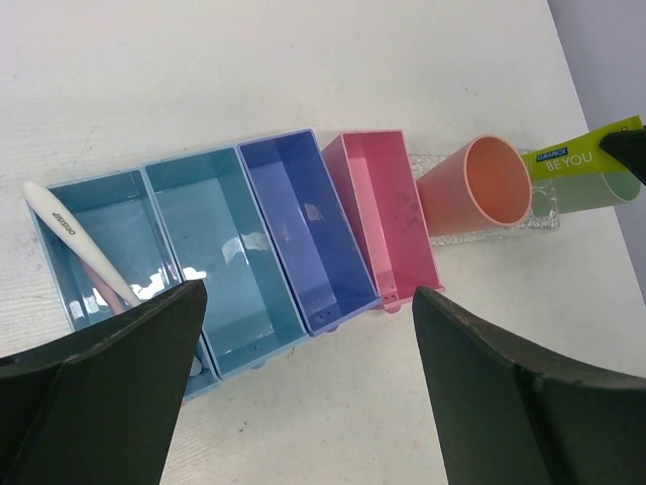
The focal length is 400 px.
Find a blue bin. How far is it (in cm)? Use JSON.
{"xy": [207, 209], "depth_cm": 36.9}
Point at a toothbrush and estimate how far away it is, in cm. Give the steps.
Location: (50, 209)
Edge pixels: (29, 182), (116, 293)
Apparent size = √((116 − 29)² + (293 − 182)²) = 141 px
Actual size ≈ 9.2 cm
Depth = focal length × actual size / apparent size = 400 × 9.2 / 141 = 26.1 cm
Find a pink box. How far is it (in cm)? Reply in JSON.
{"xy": [368, 166], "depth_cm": 45.3}
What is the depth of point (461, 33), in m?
0.580
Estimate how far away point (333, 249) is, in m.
0.384
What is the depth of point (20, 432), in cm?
6.1
